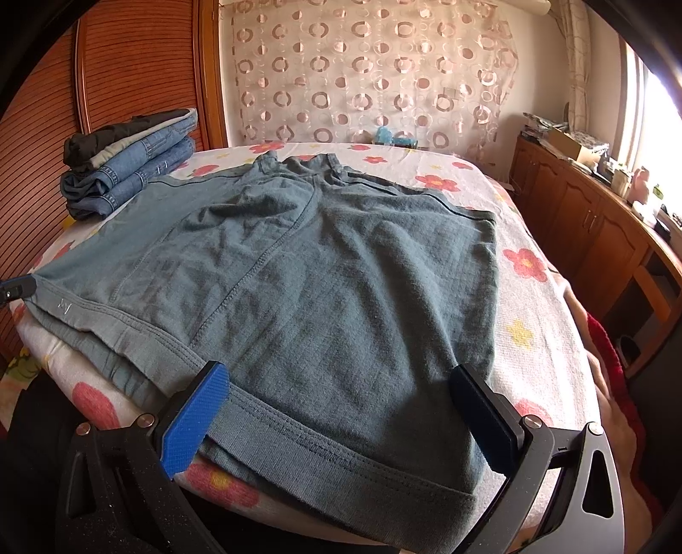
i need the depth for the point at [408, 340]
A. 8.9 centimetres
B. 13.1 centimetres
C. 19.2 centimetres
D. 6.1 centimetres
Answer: B
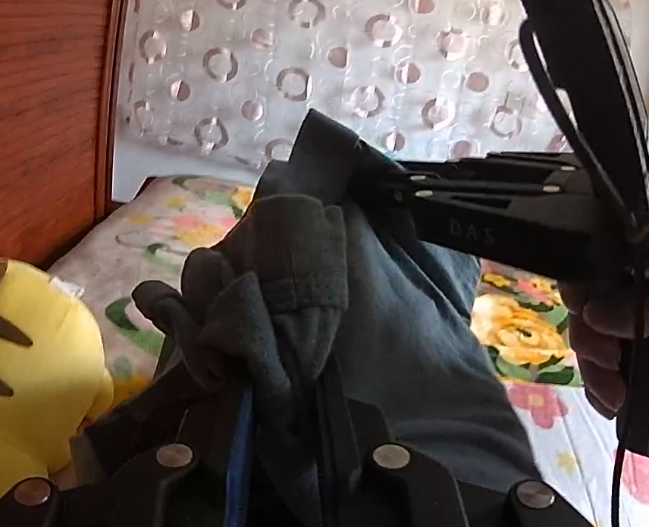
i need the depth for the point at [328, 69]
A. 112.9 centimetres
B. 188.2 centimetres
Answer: B
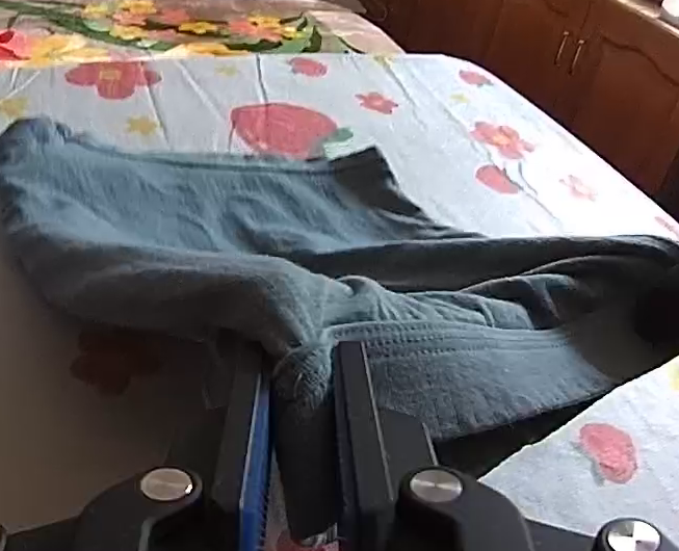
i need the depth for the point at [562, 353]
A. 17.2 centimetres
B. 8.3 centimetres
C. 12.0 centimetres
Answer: A
